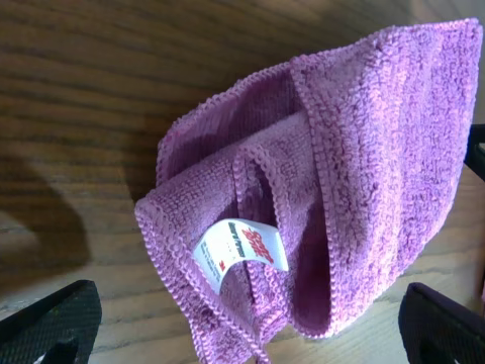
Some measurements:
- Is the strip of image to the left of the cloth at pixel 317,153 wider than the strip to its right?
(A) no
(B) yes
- B
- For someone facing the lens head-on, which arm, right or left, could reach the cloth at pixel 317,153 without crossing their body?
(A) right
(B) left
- B
